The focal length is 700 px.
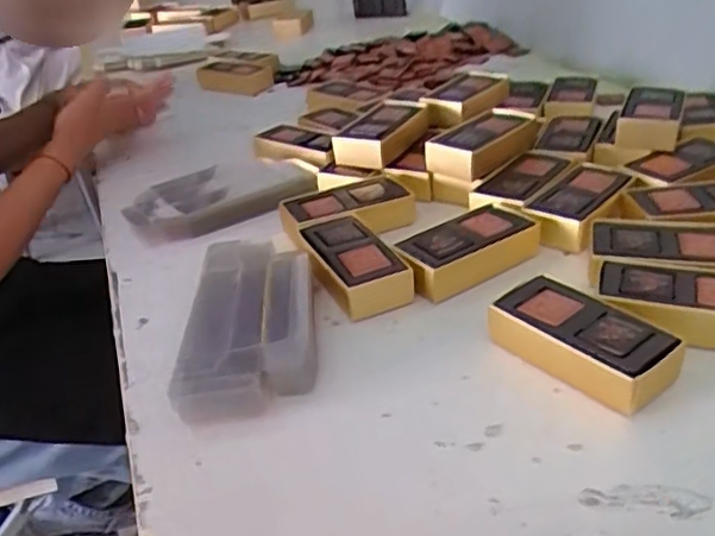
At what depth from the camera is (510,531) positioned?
1.159 ft

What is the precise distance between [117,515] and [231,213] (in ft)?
2.165

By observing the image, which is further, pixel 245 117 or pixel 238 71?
pixel 238 71

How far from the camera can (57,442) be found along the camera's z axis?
0.806 m

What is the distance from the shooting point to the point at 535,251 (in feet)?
1.898

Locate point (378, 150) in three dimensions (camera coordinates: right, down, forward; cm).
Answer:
(2.1, -11.3, 67.1)

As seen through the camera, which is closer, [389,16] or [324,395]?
[324,395]

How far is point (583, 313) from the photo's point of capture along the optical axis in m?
0.461

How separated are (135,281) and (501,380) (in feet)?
1.078

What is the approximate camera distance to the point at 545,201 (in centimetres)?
59.3

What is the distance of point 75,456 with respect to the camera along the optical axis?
817 mm

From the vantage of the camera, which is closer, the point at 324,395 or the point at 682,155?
the point at 324,395

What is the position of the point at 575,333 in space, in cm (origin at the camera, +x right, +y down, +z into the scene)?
(13.8, 4.1, 44.3)

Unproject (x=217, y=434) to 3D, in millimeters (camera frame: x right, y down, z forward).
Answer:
(-87, 103, 431)

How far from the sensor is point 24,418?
0.799 meters

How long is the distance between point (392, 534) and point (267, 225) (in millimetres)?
344

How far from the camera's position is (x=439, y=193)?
67.9 centimetres

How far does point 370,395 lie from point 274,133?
16.05 inches

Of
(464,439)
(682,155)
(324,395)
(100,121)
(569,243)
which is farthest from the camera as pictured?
(100,121)

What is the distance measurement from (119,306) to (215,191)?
0.159 metres

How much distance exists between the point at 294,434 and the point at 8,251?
36.5 cm

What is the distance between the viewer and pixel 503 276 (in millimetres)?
559

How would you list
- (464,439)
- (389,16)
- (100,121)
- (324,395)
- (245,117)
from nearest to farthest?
(464,439) < (324,395) < (100,121) < (245,117) < (389,16)
